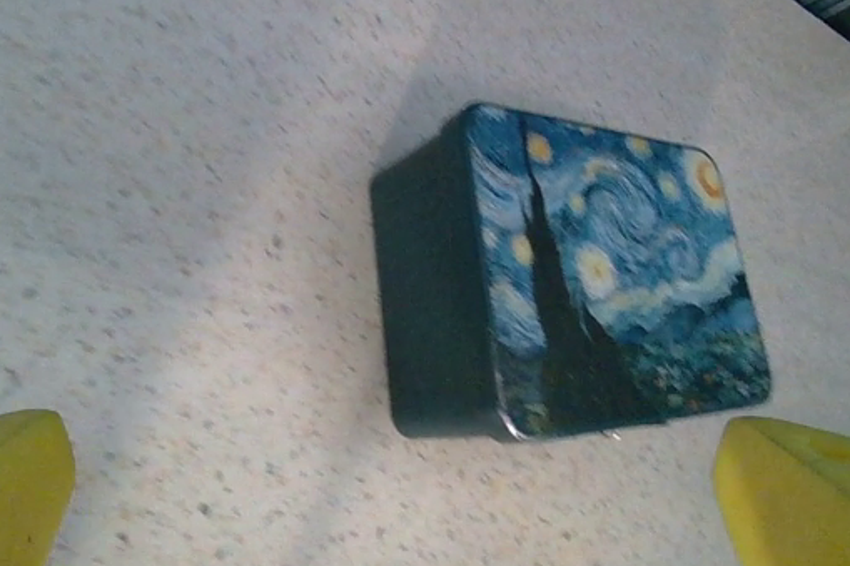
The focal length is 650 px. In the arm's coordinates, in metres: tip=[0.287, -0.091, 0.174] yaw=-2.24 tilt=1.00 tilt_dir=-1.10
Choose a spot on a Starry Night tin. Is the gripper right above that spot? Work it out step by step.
Starry Night tin: at (561, 277)
Going straight down, the gripper lands at: (132, 467)
Error right in the image: about 0.133 m
Error up in the image: about 0.070 m
Image right, in the arm's axes = (cos(yaw), sin(yaw)) = (cos(-2.24), sin(-2.24)) = (-0.620, -0.784)
Image up, in the arm's axes = (-sin(yaw), cos(yaw)) = (0.784, -0.620)
Move = error right * image right + error up * image up = 0.133 * (-0.620, -0.784) + 0.070 * (0.784, -0.620) = (-0.028, -0.148) m
Target = tip + move = (0.287, -0.091) + (-0.028, -0.148) = (0.259, -0.239) m
Distance to move = sqrt((-0.028)^2 + (-0.148)^2) = 0.151 m
Lined up (within 0.02 m)? 0.151 >= 0.02, so no
